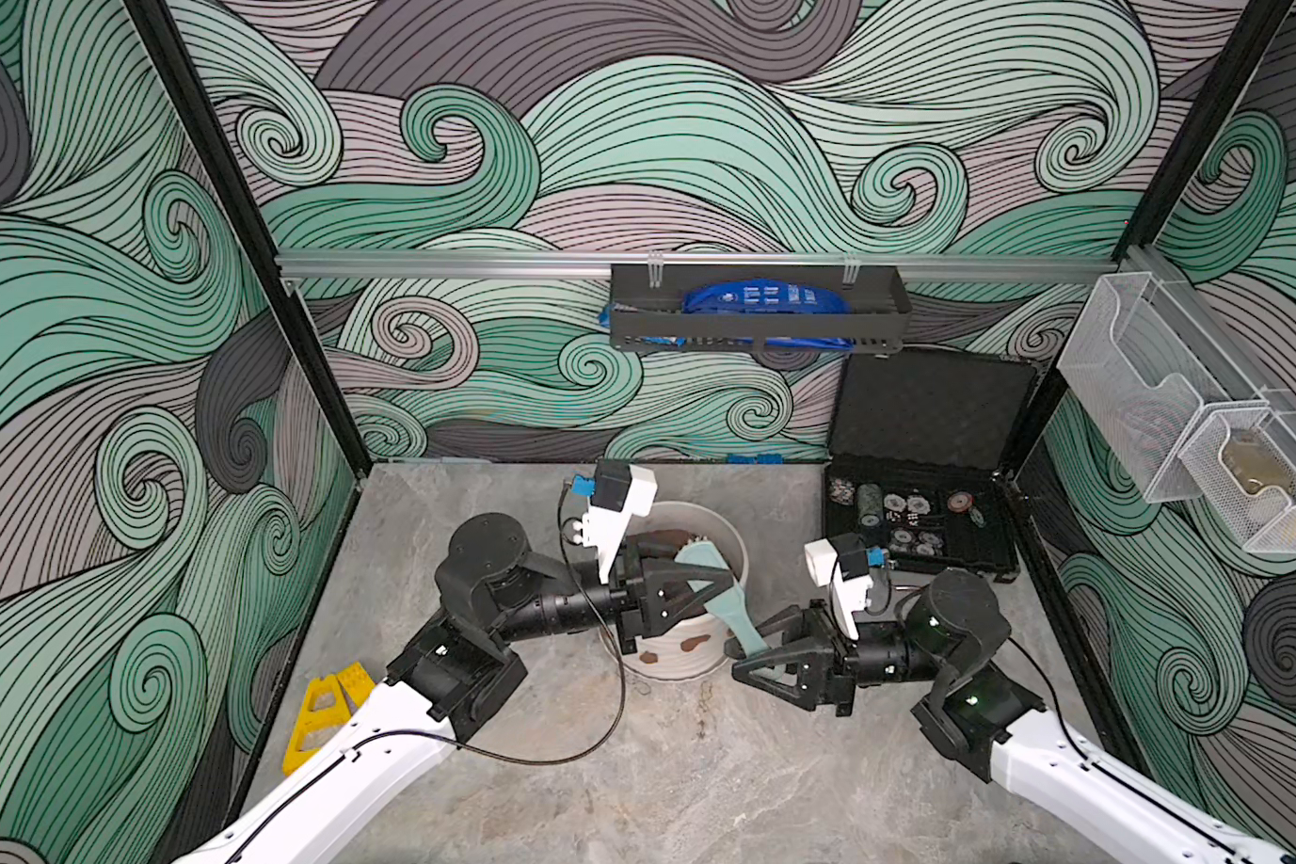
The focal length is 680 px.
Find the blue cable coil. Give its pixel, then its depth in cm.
(742, 296), 94.3 cm
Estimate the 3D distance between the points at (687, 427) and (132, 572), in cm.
81.2
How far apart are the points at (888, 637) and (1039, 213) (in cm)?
69.6
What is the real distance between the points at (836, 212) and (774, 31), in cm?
23.2
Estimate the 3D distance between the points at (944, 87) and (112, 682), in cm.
114.5
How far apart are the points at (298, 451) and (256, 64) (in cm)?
51.4
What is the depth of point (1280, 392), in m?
0.724
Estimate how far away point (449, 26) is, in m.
0.773
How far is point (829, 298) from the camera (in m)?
0.959
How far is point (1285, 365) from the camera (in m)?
0.734
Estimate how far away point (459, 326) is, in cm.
107.1
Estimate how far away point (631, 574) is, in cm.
53.7
